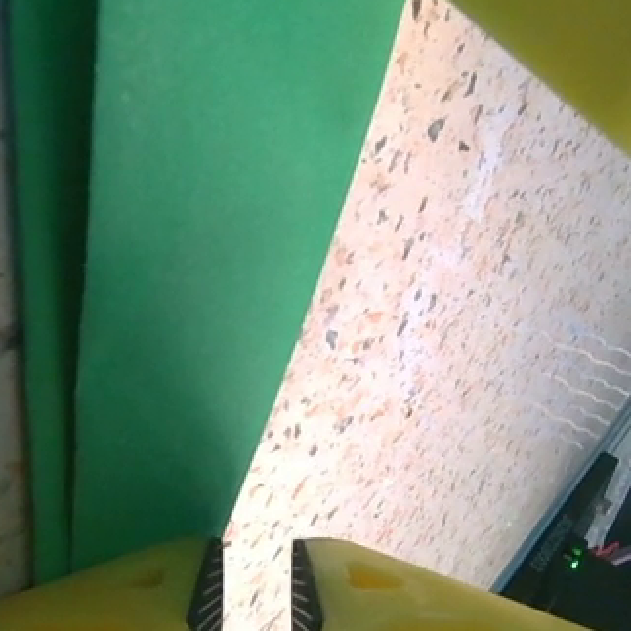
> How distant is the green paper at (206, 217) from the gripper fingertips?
About 0.046 meters.
